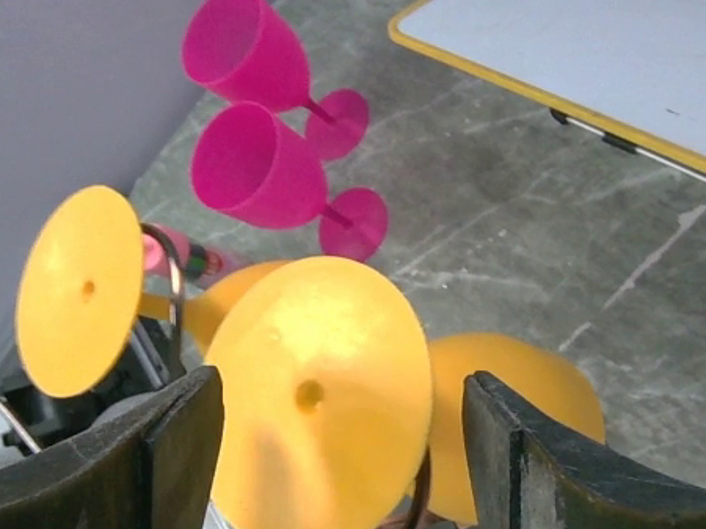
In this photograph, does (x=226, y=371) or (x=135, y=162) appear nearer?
(x=226, y=371)

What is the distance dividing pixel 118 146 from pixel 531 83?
553 mm

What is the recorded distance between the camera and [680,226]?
0.43 meters

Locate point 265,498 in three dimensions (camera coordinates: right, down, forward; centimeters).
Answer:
(-2.2, 5.9, 15.3)

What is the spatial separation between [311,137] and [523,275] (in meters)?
0.27

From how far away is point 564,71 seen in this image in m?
0.37

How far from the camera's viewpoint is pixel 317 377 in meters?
0.16

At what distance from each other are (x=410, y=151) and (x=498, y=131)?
8.3 centimetres

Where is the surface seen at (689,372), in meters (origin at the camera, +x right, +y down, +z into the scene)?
(0.227, 0.073, 0.406)

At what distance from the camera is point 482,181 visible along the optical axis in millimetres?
522

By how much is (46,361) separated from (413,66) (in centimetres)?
46.2

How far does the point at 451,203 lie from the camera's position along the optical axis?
53.3cm

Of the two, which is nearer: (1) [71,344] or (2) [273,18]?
(1) [71,344]

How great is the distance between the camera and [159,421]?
4.23 inches

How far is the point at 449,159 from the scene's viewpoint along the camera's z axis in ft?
1.79

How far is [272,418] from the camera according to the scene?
16.1cm

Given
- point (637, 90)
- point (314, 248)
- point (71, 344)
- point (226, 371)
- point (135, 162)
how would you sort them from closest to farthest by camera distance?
1. point (226, 371)
2. point (71, 344)
3. point (637, 90)
4. point (314, 248)
5. point (135, 162)
